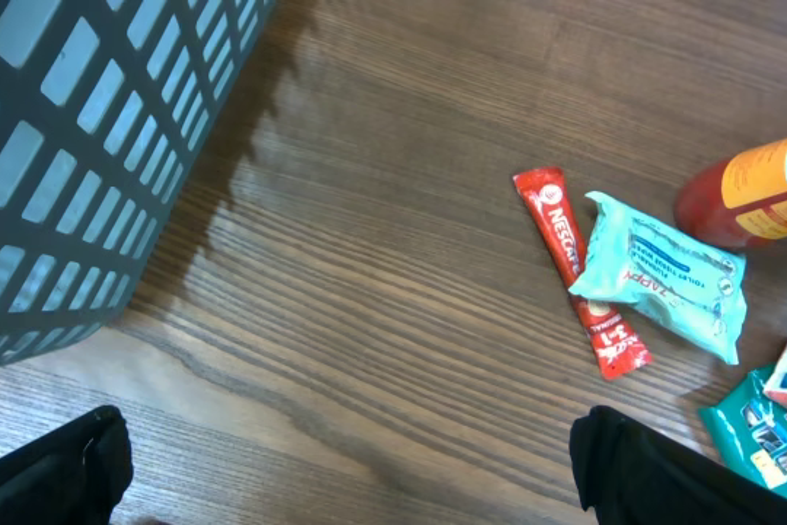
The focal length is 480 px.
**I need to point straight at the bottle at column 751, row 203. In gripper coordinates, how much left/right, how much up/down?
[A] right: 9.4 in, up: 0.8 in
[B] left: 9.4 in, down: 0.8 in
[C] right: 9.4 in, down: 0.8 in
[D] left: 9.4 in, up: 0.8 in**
C

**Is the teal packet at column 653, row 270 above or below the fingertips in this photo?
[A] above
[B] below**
A

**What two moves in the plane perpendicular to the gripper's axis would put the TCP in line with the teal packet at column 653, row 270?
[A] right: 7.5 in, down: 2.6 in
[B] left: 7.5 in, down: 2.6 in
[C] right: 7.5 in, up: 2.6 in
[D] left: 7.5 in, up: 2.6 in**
A

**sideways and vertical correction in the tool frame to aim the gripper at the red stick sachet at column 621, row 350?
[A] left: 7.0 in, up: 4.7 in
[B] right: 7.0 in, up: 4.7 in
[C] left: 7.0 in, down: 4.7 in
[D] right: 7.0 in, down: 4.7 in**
D

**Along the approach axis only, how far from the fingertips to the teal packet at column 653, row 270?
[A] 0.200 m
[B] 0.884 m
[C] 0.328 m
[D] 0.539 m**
A

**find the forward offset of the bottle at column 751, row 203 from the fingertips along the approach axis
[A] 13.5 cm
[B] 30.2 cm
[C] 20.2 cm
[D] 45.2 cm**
C

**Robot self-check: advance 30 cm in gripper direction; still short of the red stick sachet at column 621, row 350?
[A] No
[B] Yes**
A

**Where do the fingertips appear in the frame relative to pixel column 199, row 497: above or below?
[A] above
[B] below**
A

